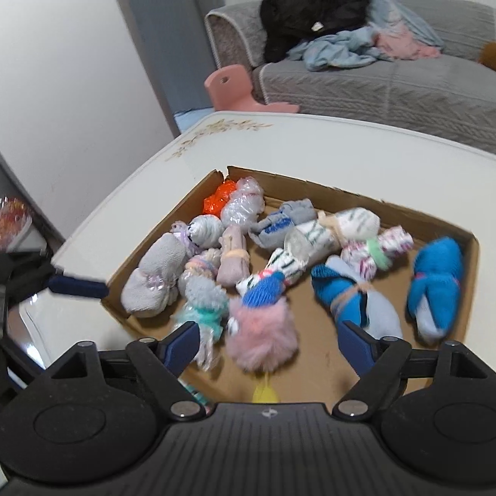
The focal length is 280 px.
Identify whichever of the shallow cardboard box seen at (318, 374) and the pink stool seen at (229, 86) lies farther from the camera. the pink stool
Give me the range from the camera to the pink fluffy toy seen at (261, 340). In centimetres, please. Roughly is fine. about 20 cm
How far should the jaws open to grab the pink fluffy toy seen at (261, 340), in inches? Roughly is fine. about 2 in
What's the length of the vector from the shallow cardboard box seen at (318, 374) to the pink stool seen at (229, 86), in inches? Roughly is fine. about 45 in
